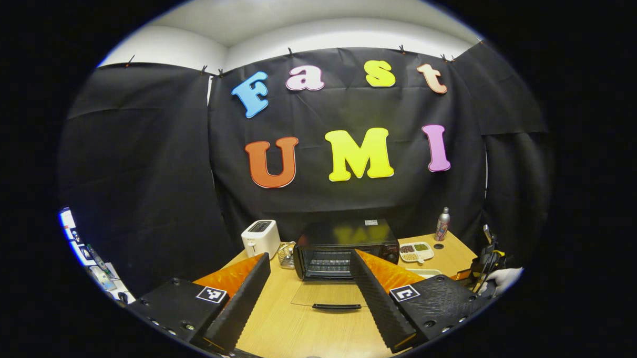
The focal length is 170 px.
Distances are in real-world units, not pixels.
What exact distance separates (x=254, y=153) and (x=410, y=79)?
106.4 cm

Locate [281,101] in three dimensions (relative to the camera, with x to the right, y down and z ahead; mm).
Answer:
(-211, -520, 869)

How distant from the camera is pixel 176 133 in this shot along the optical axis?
2.098 feet

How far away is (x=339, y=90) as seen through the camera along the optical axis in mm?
815

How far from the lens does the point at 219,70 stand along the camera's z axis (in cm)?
88.2

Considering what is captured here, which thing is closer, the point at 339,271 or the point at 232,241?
the point at 339,271

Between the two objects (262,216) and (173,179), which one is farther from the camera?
(262,216)

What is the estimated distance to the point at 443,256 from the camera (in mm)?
478

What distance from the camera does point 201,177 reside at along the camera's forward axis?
78.4 cm

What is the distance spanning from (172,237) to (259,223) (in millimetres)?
494

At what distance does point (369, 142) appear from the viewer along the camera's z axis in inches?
32.53

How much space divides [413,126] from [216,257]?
1.415 metres

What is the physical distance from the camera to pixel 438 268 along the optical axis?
0.422m

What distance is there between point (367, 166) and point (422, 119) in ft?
1.504

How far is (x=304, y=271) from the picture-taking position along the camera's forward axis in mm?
495

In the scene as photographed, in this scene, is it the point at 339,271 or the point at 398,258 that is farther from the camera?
the point at 339,271

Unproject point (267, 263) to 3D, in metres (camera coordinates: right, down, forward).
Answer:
(-0.046, 0.087, 0.130)

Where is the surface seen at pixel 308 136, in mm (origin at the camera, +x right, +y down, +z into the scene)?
(-50, -257, 870)

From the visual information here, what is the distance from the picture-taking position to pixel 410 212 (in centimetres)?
80.1

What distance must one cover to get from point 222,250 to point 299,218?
55.0cm

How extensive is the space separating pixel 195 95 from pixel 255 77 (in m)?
0.420

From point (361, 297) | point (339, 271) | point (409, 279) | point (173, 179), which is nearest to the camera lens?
point (409, 279)

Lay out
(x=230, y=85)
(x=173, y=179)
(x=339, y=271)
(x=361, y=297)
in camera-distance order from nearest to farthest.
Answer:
(x=361, y=297) < (x=339, y=271) < (x=173, y=179) < (x=230, y=85)
